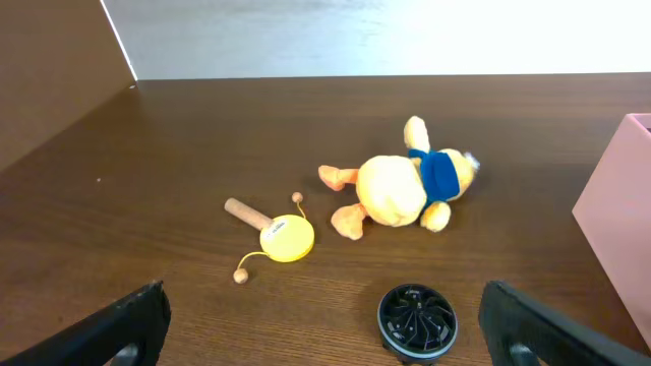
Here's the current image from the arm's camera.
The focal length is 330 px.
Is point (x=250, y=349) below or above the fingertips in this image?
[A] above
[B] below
[B]
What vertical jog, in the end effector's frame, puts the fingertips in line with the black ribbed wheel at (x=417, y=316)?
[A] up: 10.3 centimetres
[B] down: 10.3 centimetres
[B]
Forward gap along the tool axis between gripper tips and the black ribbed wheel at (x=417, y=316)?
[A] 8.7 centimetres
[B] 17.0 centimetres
[A]
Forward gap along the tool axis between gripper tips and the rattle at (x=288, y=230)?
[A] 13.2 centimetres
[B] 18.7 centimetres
[B]
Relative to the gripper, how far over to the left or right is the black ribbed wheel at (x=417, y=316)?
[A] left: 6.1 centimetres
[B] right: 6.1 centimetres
[B]
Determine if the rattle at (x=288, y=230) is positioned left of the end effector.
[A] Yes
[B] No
[A]
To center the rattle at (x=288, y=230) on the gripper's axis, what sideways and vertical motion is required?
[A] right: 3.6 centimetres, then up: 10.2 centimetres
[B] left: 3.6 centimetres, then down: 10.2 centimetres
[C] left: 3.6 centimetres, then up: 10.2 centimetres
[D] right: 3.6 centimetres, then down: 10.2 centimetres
[B]
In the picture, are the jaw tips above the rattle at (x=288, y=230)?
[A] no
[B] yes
[A]
